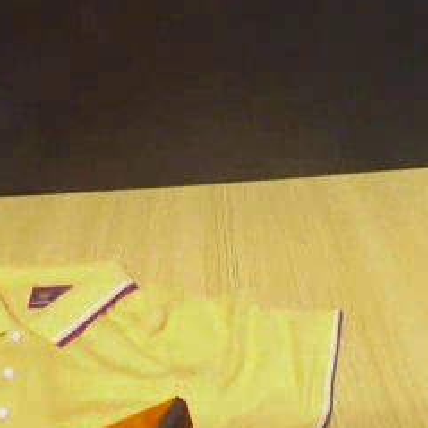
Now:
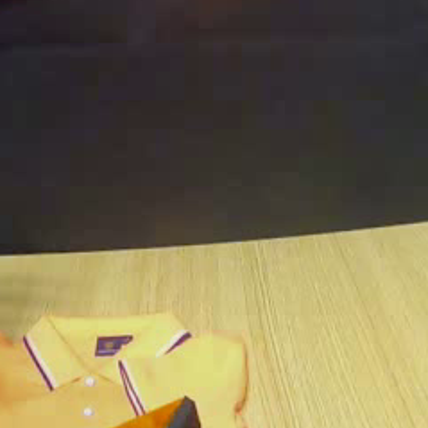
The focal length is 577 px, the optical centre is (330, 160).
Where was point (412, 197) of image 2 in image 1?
[402, 139]
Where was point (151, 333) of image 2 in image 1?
[91, 283]
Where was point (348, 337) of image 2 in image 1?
[319, 292]
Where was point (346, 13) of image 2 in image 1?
out of view
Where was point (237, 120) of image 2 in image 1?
[201, 44]
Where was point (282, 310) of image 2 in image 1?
[245, 260]
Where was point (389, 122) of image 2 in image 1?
[375, 49]
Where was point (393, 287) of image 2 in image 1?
[375, 237]
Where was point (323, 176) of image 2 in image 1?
[299, 111]
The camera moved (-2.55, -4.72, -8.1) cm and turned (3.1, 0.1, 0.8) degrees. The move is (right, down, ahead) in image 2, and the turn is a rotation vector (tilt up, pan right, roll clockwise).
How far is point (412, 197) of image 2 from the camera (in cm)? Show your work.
Same point in image 1: (402, 139)
Lens distortion: too large to triangulate
Depth: about 72.5 cm
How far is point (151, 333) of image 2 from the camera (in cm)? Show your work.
Same point in image 1: (91, 283)
Lens distortion: too large to triangulate
Depth: about 52.7 cm
